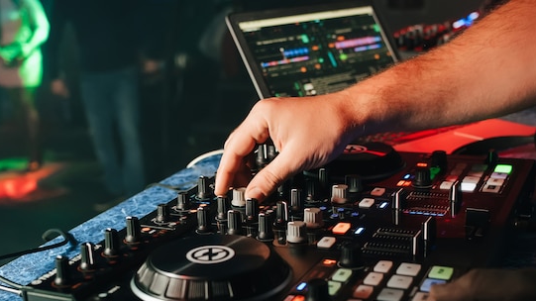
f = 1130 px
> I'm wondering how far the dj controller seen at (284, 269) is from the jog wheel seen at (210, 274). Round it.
approx 8 centimeters
